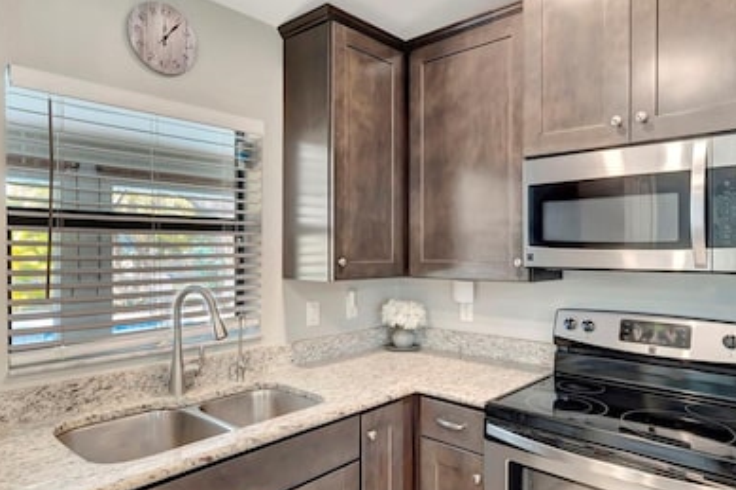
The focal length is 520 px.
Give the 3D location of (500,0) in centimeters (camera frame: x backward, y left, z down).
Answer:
(-228, -60, -111)

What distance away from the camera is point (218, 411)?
2.00m

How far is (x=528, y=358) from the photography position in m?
2.41

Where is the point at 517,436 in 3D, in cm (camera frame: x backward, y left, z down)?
(-175, -50, 63)

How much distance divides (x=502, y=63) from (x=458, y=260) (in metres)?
0.86

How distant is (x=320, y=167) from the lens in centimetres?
223

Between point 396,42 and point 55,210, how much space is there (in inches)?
63.6

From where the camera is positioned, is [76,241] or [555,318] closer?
[76,241]

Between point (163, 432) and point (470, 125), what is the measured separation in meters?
1.70

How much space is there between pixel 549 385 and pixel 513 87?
1205 mm

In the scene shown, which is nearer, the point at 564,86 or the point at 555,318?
the point at 564,86

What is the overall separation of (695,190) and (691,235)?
0.45 ft

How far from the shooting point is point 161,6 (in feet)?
6.38

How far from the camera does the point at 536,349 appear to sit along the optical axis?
239cm

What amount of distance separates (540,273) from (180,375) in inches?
56.9

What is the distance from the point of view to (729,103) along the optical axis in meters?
1.48

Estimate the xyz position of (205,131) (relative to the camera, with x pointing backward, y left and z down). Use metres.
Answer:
(-2.11, 0.66, -0.47)

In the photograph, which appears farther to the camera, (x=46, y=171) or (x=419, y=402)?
(x=419, y=402)

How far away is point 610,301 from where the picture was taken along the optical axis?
216cm

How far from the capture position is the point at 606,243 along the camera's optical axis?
5.76 ft

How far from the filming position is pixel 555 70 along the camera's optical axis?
184cm
